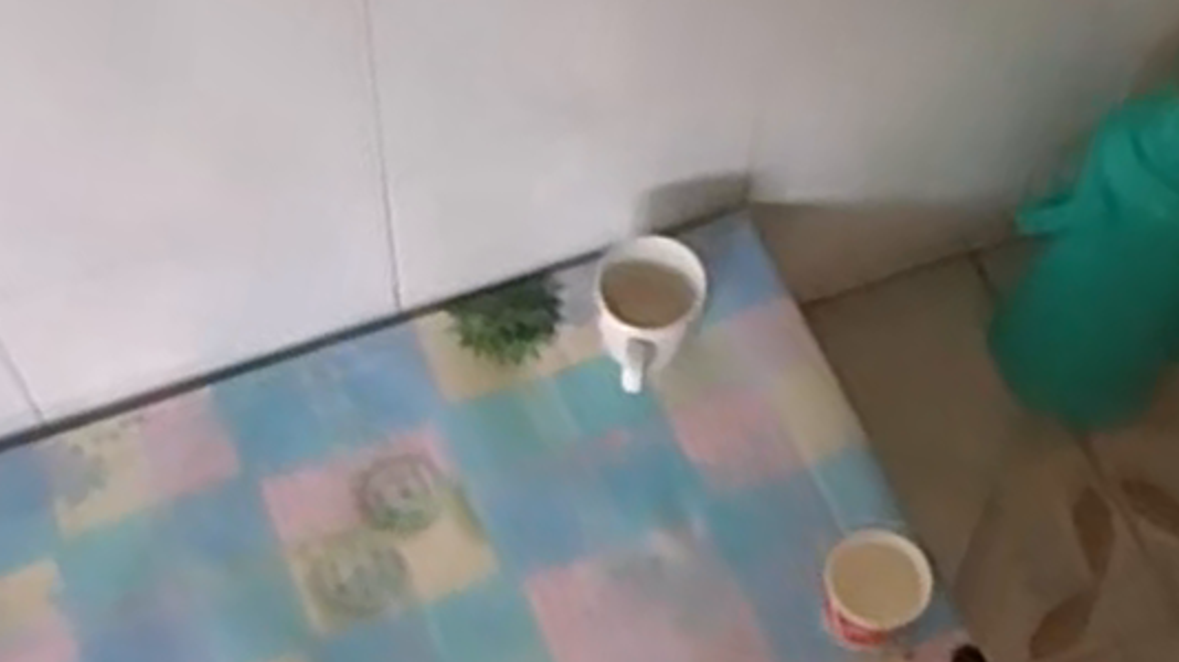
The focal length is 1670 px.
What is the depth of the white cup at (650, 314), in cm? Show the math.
Endpoints: (638, 236), (638, 394)
Actual span: about 12.1 cm
Apparent span = 394 - 236 = 158 px
Depth = focal length * actual span / apparent span = 1670 * 12.1 / 158 = 127.9 cm
